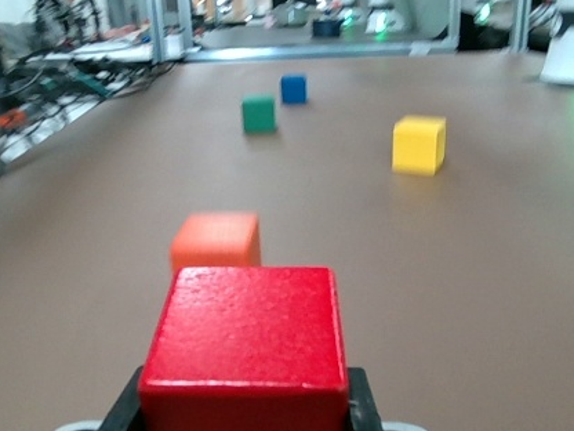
At what distance from the camera does the spot at pixel 243,108 appear?
=> 78.9 cm
What's the depth to the spot at pixel 491,194?
=> 52.4 cm
Verify: the block at 244,387 has smaller depth from the camera than the spot at pixel 449,98. Answer yes or no.
=> yes
distance from camera to the spot at pixel 209,118?
=> 91.5 cm
Which is farther from the spot the photo was taken from, the spot at pixel 381,263 or the spot at pixel 358,100?
=> the spot at pixel 358,100
200 cm — is the spot at pixel 490,96 closer than that to the camera? Answer yes or no.
=> yes
